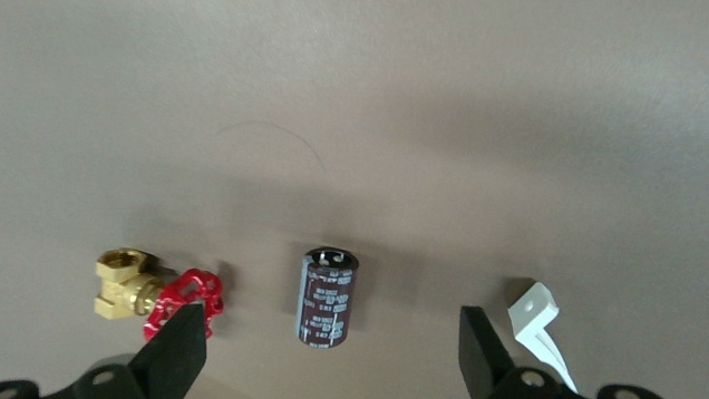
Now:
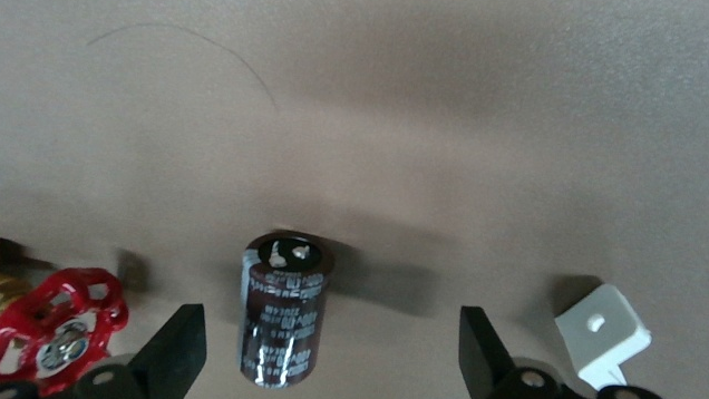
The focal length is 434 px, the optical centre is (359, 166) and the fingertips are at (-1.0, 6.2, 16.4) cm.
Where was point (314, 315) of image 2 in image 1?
[346, 297]
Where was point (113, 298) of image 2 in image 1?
[216, 291]
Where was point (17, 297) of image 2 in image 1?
[160, 288]
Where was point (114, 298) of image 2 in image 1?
[217, 291]
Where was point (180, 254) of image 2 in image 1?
[259, 263]
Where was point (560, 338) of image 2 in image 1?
[508, 318]
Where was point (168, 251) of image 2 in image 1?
[252, 261]
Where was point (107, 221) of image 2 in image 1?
[214, 241]
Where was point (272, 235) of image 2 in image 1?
[319, 249]
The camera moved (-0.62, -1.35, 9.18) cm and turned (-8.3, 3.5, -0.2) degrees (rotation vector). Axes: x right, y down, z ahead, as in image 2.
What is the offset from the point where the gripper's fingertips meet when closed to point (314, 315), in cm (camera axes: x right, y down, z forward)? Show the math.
In image 1: (346, 297)
Lens distortion: small
Without the rotation = (346, 297) rotated by (8.3, -3.5, 0.2) degrees = (320, 231)
Parallax in y = 231 - 315 = -84 px
Pixels from centre = 231 - 166 = 65 px
Depth = (focal length * move down - pixels from centre * move ahead) / parallax = (434 * (-1.35) - 65 * 9.18) / (-84) = (-585.9 - 596.7) / (-84) = -1182.6 / (-84) = 14.1 cm
Right of the camera = (x - centre x) * depth / focal length = (314 - 359) * 14.1 / 434 = -1.5 cm
Down from the camera = (y - centre y) * depth / focal length = (315 - 166) * 14.1 / 434 = 4.8 cm
From the fingertips = (right, down, depth) - fingertips = (-1.5, 4.8, 14.1) - (-1.0, 6.2, 16.4) = (-0.5, -1.4, -2.3) cm
Between the fingers? maybe
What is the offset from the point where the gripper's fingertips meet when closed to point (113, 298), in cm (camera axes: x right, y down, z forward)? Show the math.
In image 1: (216, 291)
Lens distortion: small
Without the rotation = (216, 291) rotated by (8.3, -3.5, 0.2) degrees = (191, 227)
Parallax in x = 191 - 113 = 78 px
Pixels from centre = 191 - 359 = -168 px
Depth = (focal length * move right - pixels from centre * move ahead) / parallax = (434 * (-0.62) - (-168) * 9.18) / 78 = (-269.08 - (-1542.24)) / 78 = 1273.16 / 78 = 16.3 cm
Right of the camera ~ -9.4 cm
Down from the camera ~ 5.0 cm
From the fingertips = (right, down, depth) - fingertips = (-9.4, 5.0, 16.3) - (-1.0, 6.2, 16.4) = (-8.4, -1.2, -0.1) cm
Between the fingers? no
